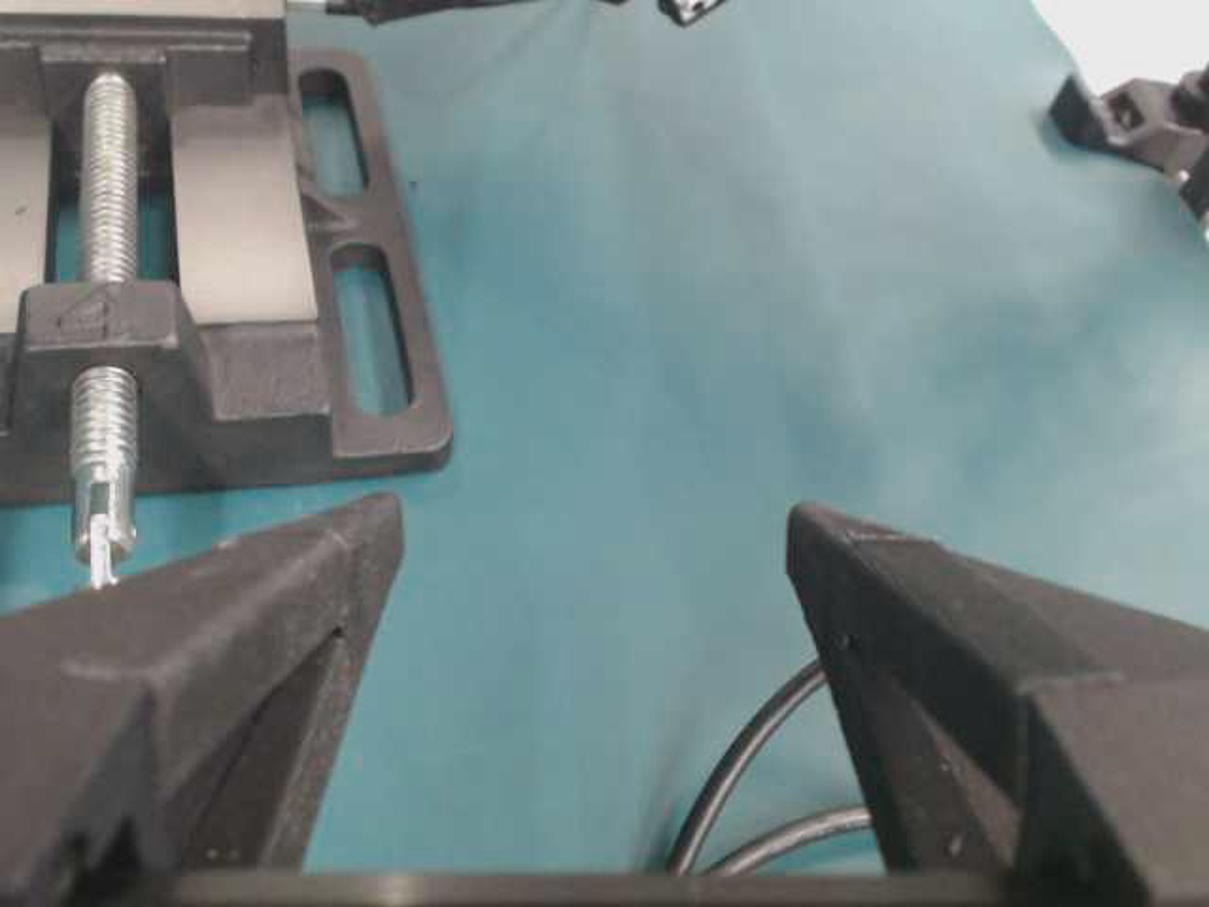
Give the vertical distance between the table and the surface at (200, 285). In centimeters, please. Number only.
3.1
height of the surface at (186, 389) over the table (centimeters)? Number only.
4.0
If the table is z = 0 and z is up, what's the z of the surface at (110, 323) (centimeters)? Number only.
5.6
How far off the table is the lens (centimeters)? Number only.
25.9
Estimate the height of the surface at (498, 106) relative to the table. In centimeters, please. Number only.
0.0
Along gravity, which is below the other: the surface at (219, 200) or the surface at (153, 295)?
surface at (219, 200)
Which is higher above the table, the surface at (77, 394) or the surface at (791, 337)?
surface at (77, 394)
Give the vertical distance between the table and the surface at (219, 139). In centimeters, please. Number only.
3.2
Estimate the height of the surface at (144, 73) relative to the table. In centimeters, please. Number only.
4.9
